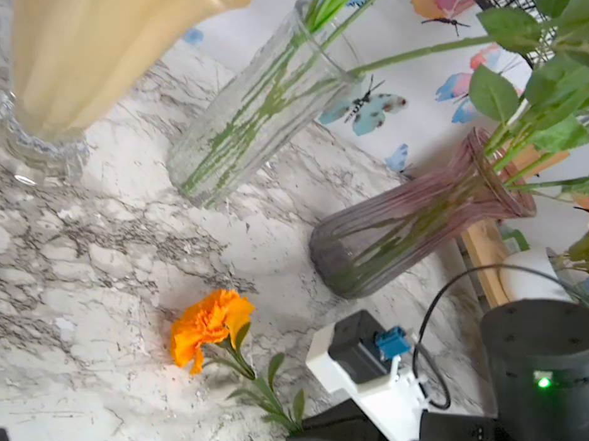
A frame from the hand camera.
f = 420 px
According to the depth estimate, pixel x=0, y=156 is 11.3 inches from the camera.
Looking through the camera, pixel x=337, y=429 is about 12.1 inches away.
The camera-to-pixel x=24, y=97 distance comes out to 9.7 inches.
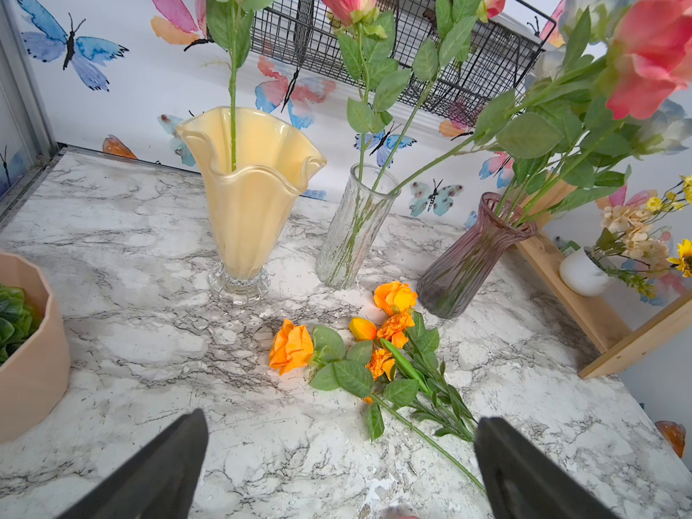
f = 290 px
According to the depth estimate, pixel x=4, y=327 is 8.9 inches from the camera.
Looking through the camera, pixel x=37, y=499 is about 9.5 inches away.
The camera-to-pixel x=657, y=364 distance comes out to 24.3 inches.
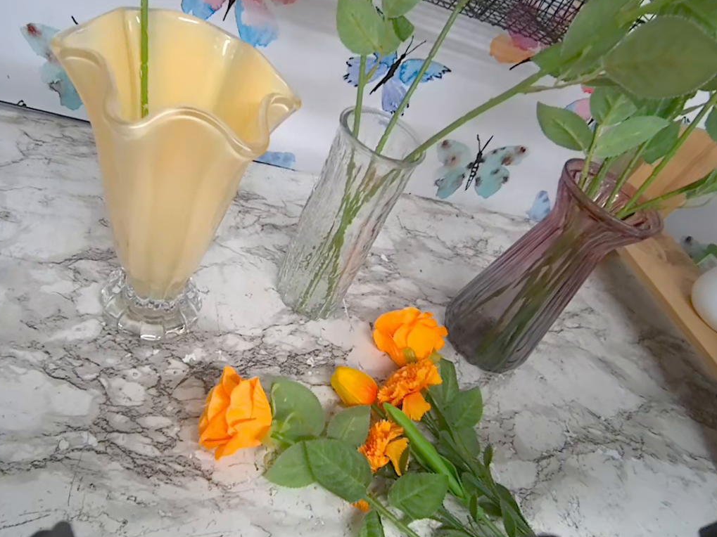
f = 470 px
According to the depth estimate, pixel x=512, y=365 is 21.4 inches from the camera.
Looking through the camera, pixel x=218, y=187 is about 11.7 inches away.
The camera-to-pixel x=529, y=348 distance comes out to 20.8 inches.
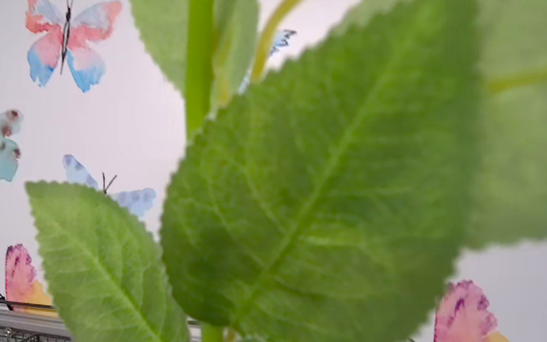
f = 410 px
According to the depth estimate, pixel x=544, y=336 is 16.8 inches from the camera.
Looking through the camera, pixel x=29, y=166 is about 20.2 inches away.
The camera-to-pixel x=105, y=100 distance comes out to 19.6 inches.
